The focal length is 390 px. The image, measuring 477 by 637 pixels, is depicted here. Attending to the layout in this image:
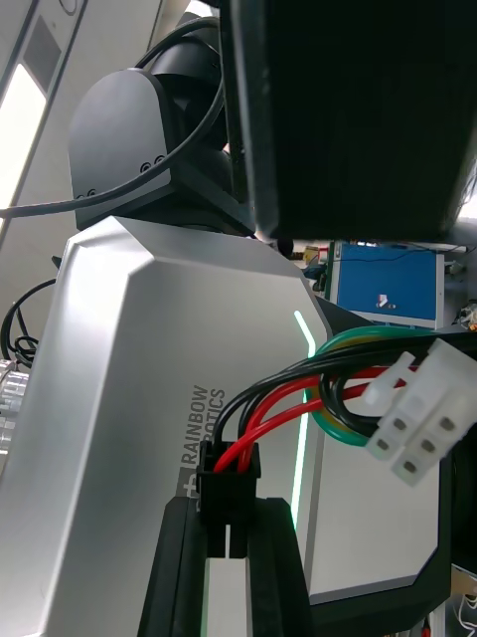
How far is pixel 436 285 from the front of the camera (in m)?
2.439

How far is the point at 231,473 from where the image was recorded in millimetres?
85

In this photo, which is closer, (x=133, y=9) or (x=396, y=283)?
(x=396, y=283)

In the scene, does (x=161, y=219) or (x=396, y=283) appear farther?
(x=396, y=283)

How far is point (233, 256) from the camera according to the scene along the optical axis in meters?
0.234

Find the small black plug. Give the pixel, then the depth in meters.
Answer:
(226, 476), 0.085 meters

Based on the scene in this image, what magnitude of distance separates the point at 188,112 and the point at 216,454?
0.267 m

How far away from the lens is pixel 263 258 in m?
0.245

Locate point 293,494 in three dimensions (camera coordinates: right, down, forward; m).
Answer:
(0.032, 0.092, 0.205)

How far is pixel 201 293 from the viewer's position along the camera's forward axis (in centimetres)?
20.9

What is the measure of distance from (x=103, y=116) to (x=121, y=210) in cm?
7.4

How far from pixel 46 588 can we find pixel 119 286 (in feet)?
0.453

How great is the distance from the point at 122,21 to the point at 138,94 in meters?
3.732

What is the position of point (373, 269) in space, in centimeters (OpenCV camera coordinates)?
(90.3, -32.5, 251.3)

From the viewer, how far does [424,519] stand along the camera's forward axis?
9.26 inches

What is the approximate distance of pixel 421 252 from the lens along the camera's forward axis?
2.498m

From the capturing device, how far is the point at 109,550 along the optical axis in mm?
172

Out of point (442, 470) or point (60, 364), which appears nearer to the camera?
point (60, 364)
